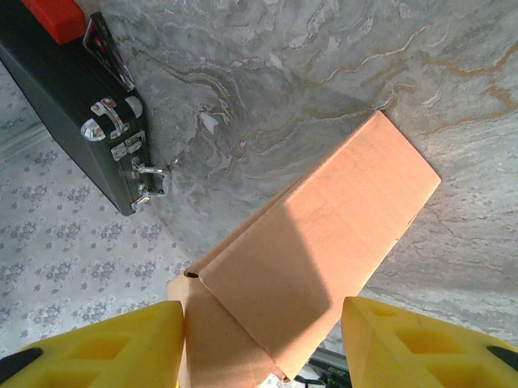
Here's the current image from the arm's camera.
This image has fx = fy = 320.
Operator: What lateral and vertical jog brings the TCP onto the line toward the doubled cardboard at <278, 279>?
Robot: Right: 0.004 m; up: 0.009 m.
Operator: From the camera, how far is the doubled cardboard at <278, 279>?
Robot: 0.094 m.
